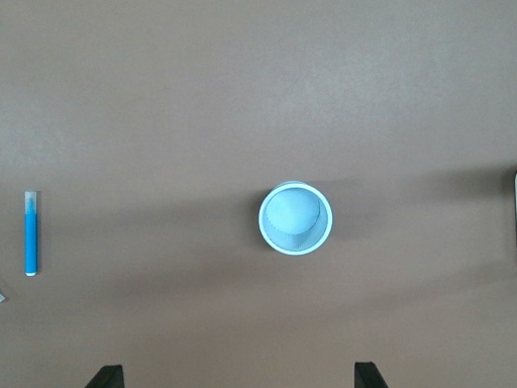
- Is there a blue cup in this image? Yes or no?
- Yes
